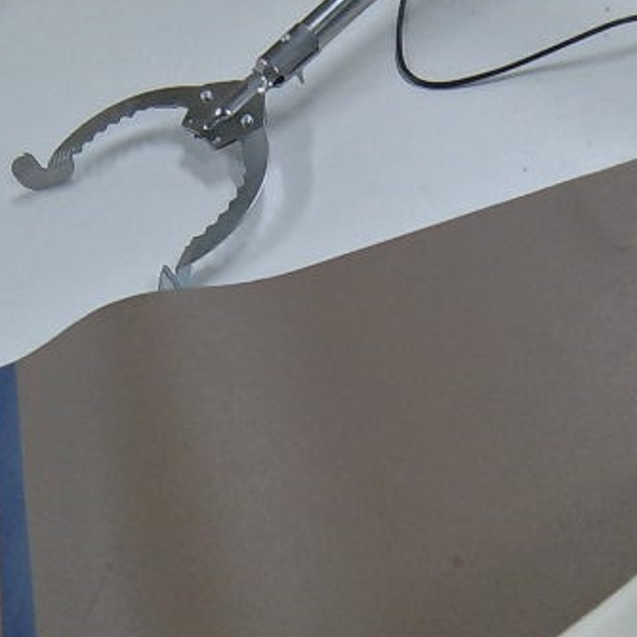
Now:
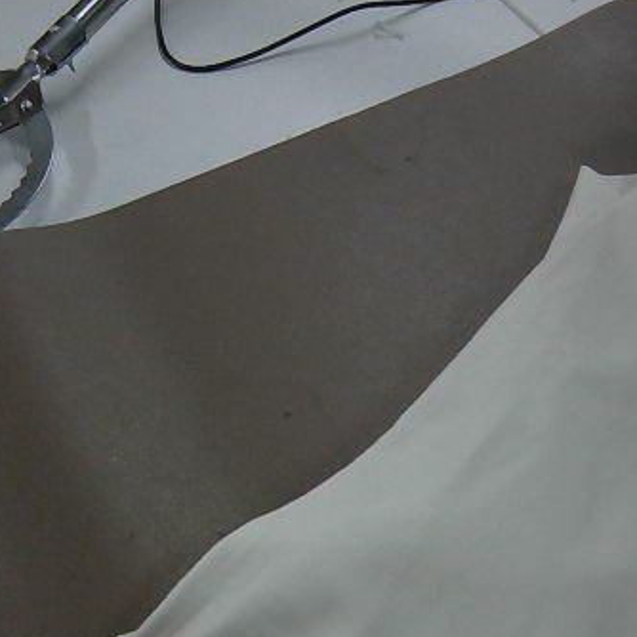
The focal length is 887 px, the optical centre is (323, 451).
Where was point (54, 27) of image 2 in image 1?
[286, 37]
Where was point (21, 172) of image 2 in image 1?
[232, 193]
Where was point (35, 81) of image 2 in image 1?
[260, 93]
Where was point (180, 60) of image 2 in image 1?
[417, 74]
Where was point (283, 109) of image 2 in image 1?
[523, 136]
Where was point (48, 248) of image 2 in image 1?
[223, 314]
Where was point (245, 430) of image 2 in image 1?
[404, 572]
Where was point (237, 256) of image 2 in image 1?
[430, 345]
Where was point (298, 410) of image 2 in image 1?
[472, 557]
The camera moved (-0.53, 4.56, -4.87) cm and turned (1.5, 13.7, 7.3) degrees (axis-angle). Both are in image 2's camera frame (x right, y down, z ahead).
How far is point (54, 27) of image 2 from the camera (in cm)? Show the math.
Match in image 1: (286, 37)
Lens distortion: small
Without the rotation = (286, 37) rotated by (-1.5, -13.7, -7.3) degrees = (16, 69)
Disparity in y = 69 - 27 = 42 px
Pixels from centre = 69 - 451 = -382 px
Depth = (focal length * move down - pixels from centre * move ahead) / disparity = (887 * 4.56 - (-382) * (-4.87)) / 42 = (4044.72 - 1860.34) / 42 = 2184.38 / 42 = 52.0 cm
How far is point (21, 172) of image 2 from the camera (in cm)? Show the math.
Match in image 1: (232, 193)
Lens distortion: small
Without the rotation = (232, 193) rotated by (-1.5, -13.7, -7.3) degrees = (-23, 232)
Disparity in y = 232 - 172 = 60 px
Pixels from centre = 232 - 451 = -219 px
Depth = (focal length * move down - pixels from centre * move ahead) / disparity = (887 * 4.56 - (-219) * (-4.87)) / 60 = (4044.72 - 1066.53) / 60 = 2978.19 / 60 = 49.6 cm
